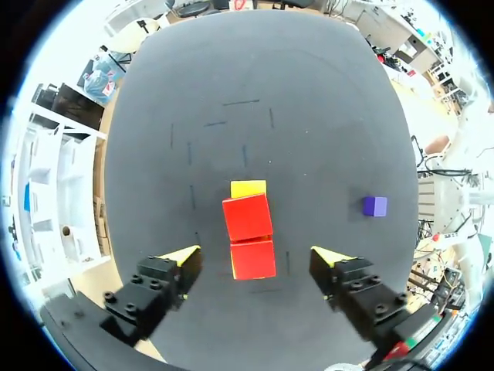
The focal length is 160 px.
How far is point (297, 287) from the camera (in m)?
0.222
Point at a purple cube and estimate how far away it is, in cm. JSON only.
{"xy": [374, 205], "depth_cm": 19.7}
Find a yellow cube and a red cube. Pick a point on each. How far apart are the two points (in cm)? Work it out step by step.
Yellow cube: pixel (241, 188), depth ~ 14.0 cm
Red cube: pixel (248, 216), depth ~ 11.0 cm
Difference in the image plane ~ 2.0 cm
Depth difference = 14.0 - 11.0 = 3.0 cm
Straight-line distance = sqrt(difference in the image plane**2 + depth difference**2) = sqrt(2.0**2 + 3.0**2) = 3.6 cm
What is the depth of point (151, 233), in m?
0.227
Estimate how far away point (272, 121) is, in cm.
23.2
